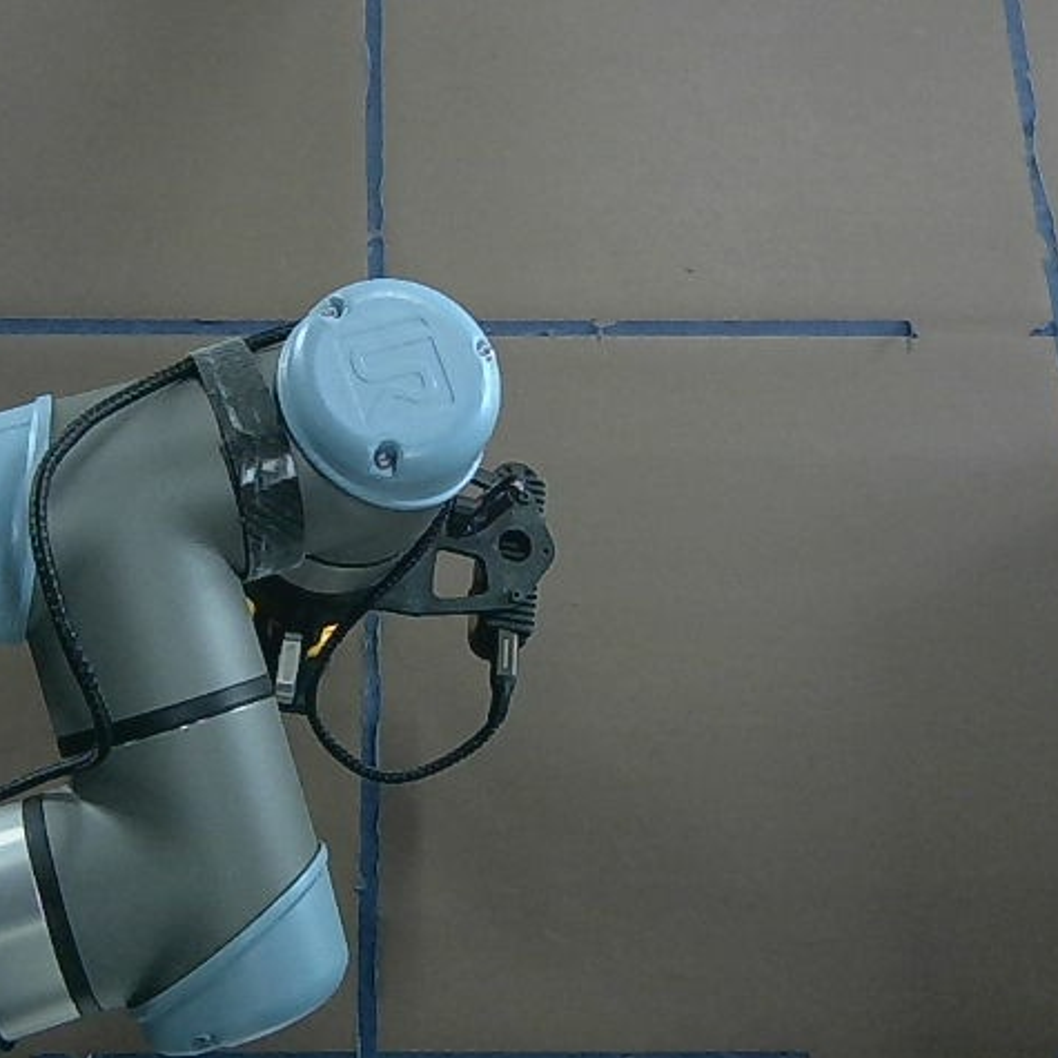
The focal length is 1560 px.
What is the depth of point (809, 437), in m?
0.879
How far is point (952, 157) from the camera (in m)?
0.943
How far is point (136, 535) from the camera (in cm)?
50.4
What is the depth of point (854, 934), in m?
0.784
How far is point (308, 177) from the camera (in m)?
0.934
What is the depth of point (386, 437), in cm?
50.9
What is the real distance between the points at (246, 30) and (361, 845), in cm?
51.1
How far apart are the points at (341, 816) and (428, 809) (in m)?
0.045
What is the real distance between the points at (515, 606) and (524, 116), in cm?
39.8
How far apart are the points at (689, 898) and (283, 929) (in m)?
0.342
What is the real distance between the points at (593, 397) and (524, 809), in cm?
24.1
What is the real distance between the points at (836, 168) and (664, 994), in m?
0.494
